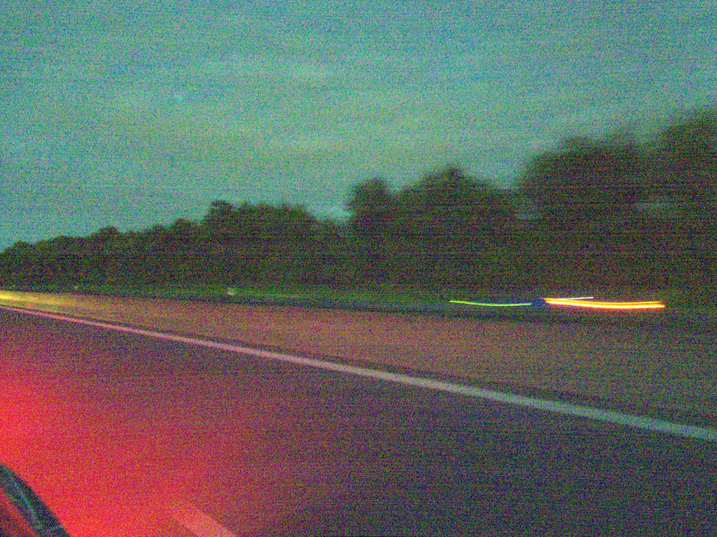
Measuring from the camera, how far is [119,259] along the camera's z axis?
3167 inches

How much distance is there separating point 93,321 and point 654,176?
29.2 m

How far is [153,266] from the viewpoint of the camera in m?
68.6

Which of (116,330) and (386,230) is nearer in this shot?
(116,330)

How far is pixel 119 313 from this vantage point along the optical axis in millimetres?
14815

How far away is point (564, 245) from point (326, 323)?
2498cm

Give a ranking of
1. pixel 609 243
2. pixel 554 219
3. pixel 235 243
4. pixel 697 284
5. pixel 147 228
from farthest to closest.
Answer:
pixel 147 228
pixel 235 243
pixel 554 219
pixel 609 243
pixel 697 284

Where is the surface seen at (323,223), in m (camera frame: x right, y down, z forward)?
(-3.44, -4.30, 44.54)

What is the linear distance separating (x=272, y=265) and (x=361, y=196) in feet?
48.9

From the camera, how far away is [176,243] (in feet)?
204

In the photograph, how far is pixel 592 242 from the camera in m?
27.3

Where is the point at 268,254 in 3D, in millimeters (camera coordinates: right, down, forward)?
(-10314, -1516, 51798)

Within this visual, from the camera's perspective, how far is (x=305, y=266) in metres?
45.1

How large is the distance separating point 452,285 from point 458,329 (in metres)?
28.0

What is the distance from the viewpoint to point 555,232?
31.3 m

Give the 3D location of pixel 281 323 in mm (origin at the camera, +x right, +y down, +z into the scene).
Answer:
(-1536, 1074, 9012)

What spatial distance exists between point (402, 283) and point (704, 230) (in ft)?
67.6

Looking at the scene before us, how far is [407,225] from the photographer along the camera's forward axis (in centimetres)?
3711

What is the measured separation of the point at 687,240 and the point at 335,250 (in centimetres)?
2748

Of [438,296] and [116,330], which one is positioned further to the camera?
[438,296]

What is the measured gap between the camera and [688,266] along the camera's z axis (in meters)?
23.8

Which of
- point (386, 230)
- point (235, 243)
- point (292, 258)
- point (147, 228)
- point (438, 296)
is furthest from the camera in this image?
point (147, 228)

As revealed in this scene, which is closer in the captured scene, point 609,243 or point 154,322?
point 154,322
